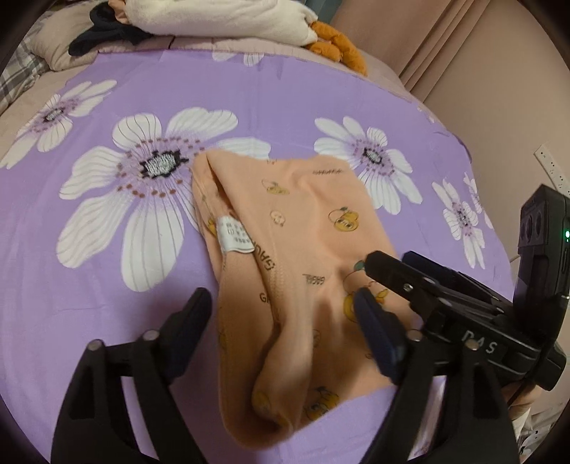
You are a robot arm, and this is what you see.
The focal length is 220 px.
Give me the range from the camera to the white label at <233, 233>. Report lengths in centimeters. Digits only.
13.7
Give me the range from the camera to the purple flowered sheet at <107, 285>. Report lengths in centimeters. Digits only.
12.0
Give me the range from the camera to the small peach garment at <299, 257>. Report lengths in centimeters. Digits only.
15.1
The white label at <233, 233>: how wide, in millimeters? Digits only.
19
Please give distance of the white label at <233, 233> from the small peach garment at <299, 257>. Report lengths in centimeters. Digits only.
4.8
